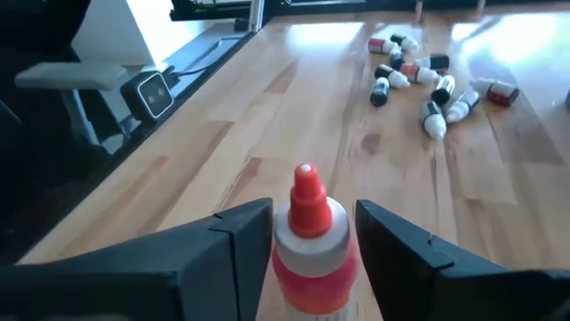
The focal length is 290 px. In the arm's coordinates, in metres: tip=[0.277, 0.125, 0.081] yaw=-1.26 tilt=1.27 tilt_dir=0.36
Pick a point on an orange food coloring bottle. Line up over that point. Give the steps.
Orange food coloring bottle: pixel (307, 245)
Going straight down, the gripper lands at: (318, 209)
Error right in the image ≈ -0.004 m
Error up in the image ≈ -0.016 m
Image right, in the arm's axes = (cos(yaw), sin(yaw)) = (cos(-1.26), sin(-1.26)) = (0.306, -0.952)
Image up, in the arm's axes = (-sin(yaw), cos(yaw)) = (0.952, 0.306)
Move = error right · image right + error up · image up = -0.004 · (0.306, -0.952) + (-0.016) · (0.952, 0.306) = (-0.016, -0.001) m
New position = tip + move = (0.277, 0.125) + (-0.016, -0.001) = (0.261, 0.124) m
Distance to move = √((-0.016)² + (-0.001)²) = 0.016 m
Lined up before the move (within 0.02 m)? 0.016 < 0.02, so yes
